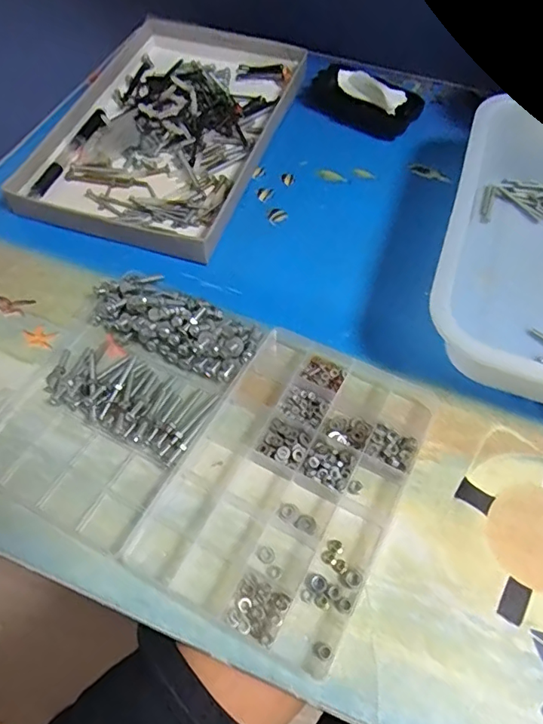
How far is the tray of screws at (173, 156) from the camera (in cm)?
50.7
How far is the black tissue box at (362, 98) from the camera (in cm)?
51.1
